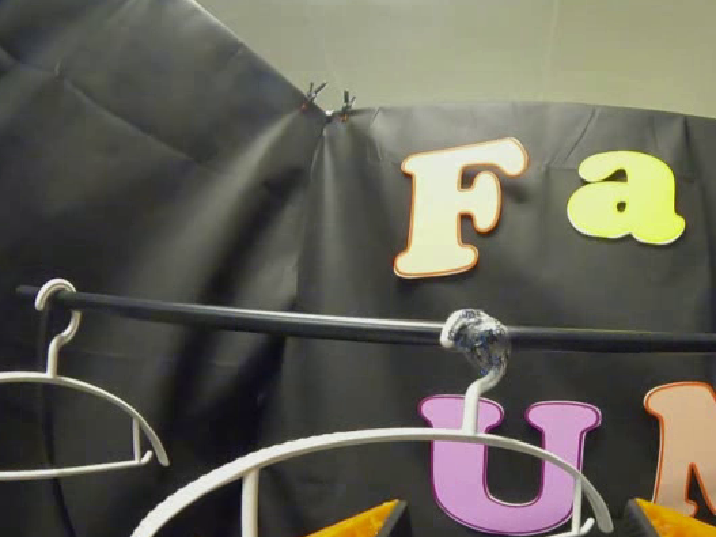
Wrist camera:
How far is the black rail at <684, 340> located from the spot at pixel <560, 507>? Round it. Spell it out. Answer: Forty-five centimetres.
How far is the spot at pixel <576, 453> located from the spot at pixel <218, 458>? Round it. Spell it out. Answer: Sixty-one centimetres.
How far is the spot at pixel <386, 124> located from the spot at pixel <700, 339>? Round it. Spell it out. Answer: Ninety-one centimetres.
